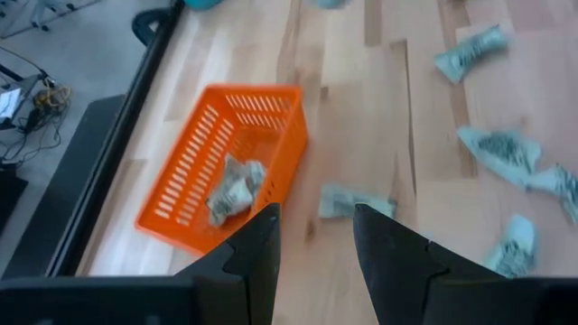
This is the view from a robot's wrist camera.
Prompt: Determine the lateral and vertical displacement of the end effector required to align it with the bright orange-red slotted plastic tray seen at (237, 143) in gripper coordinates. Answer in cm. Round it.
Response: left 7 / down 3

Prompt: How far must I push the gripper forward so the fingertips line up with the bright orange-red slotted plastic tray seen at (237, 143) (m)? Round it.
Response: 0.21

